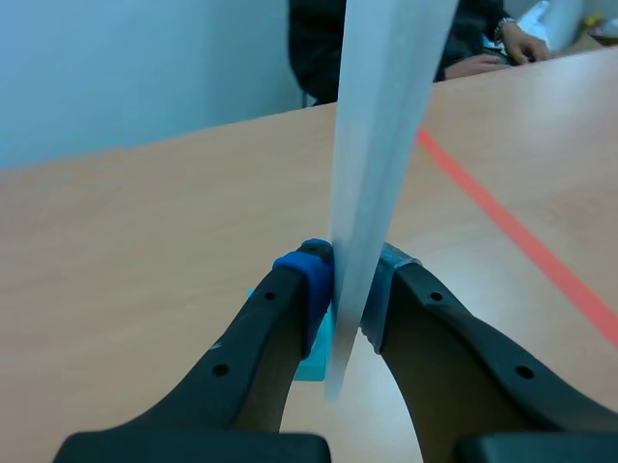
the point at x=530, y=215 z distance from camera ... 32.2 centimetres
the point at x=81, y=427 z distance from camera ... 22.5 centimetres
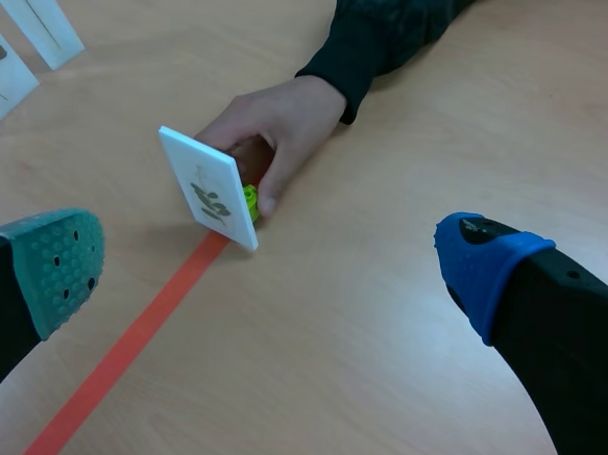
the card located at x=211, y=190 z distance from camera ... 28.8 centimetres
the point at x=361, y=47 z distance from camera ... 36.3 centimetres
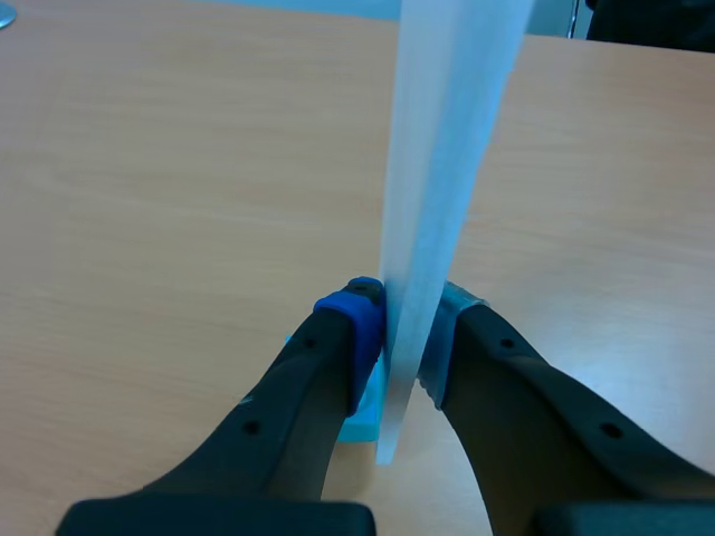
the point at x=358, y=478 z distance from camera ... 15.2 centimetres
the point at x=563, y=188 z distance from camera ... 25.1 centimetres
